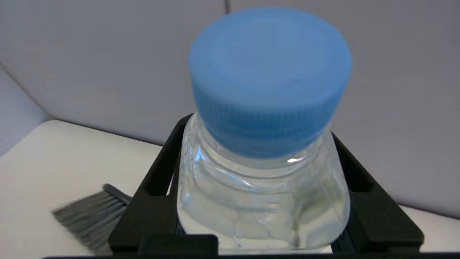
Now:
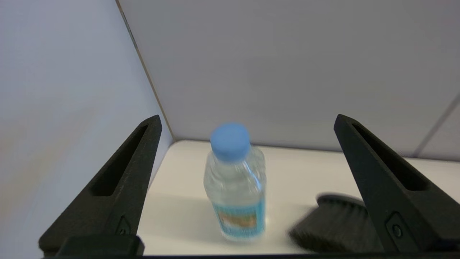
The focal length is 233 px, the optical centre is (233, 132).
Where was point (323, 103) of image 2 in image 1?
[140, 101]
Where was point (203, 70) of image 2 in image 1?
[33, 57]
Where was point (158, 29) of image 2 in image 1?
out of view
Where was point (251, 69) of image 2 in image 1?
[67, 61]
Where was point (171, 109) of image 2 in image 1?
[33, 91]
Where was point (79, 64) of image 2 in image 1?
out of view
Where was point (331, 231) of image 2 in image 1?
[76, 218]
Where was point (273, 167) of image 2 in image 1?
[112, 157]
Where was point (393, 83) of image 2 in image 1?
[182, 88]
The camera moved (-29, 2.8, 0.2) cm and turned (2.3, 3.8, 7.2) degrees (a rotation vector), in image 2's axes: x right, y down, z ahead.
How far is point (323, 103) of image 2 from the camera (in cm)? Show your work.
Match in image 1: (140, 101)
Lens distortion: small
With the camera's turn undone = (140, 101) rotated by (-2.3, -3.8, -7.2) degrees = (119, 123)
Parallax in x = 119 - 323 = -204 px
Pixels from centre = 119 - 233 = -114 px
Depth = (focal length · move right - pixels from centre · move ahead) / parallax = (233 · (-29) - (-114) · 0.2) / (-204) = (-6757 - (-22.8)) / (-204) = -6734.2 / (-204) = 33.0 cm
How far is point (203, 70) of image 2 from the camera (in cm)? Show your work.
Match in image 1: (33, 57)
Lens distortion: small
With the camera's turn undone = (33, 57) rotated by (-2.3, -3.8, -7.2) degrees = (-1, 91)
Parallax in x = -1 - 203 = -204 px
Pixels from centre = -1 - 233 = -234 px
Depth = (focal length · move right - pixels from centre · move ahead) / parallax = (233 · (-29) - (-234) · 0.2) / (-204) = (-6757 - (-46.8)) / (-204) = -6710.2 / (-204) = 32.9 cm
